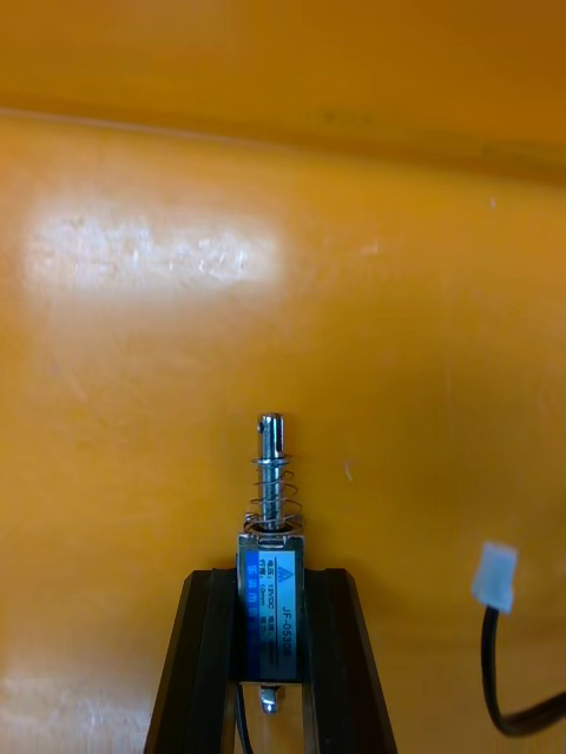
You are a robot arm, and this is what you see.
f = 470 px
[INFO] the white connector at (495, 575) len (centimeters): 1.4
